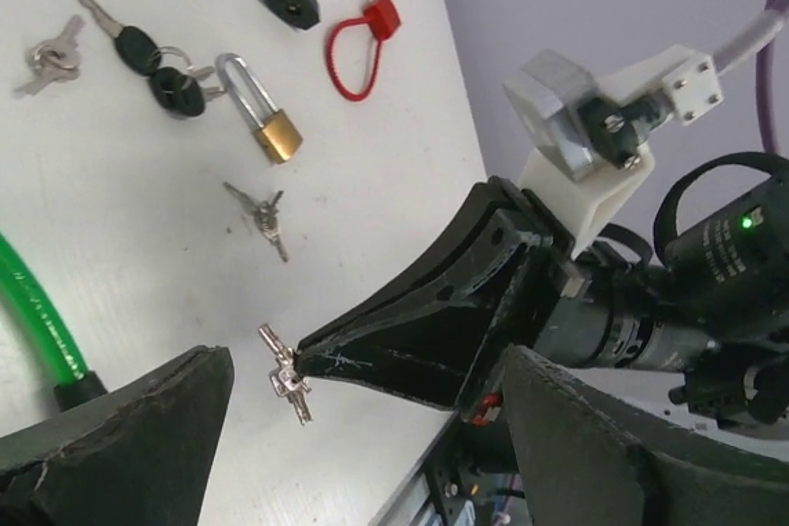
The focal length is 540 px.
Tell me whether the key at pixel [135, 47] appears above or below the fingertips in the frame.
Above.
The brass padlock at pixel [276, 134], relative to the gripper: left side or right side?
Left.
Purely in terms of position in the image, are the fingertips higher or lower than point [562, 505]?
Higher.
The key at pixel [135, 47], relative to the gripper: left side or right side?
Left.
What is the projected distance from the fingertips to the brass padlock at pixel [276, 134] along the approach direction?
22.2cm.
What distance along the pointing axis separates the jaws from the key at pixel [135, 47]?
18.9cm.
